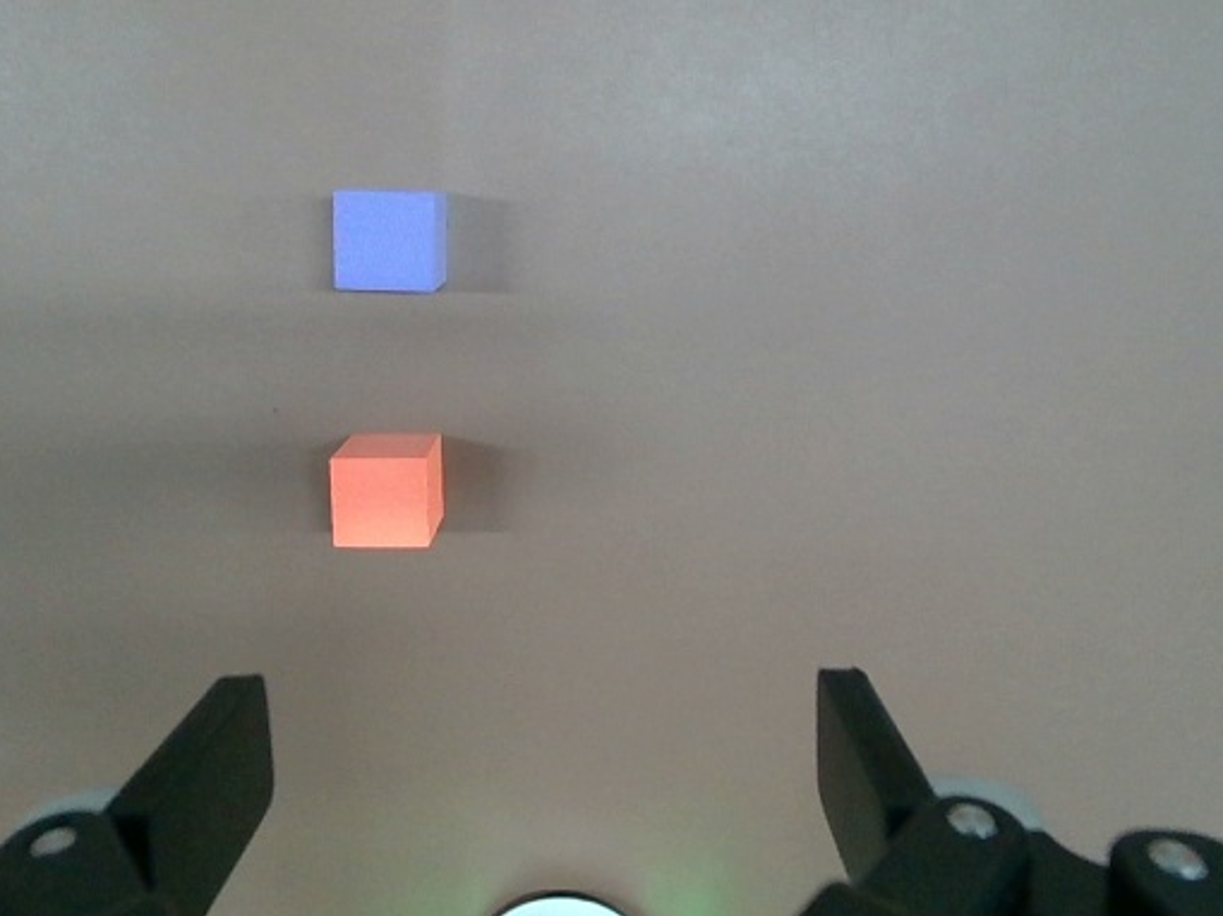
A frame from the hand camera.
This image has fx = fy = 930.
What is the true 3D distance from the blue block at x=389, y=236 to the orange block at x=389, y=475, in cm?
15.3 cm.
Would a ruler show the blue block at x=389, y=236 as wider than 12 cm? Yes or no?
No.
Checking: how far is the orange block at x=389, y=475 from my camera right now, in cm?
59.1 cm.
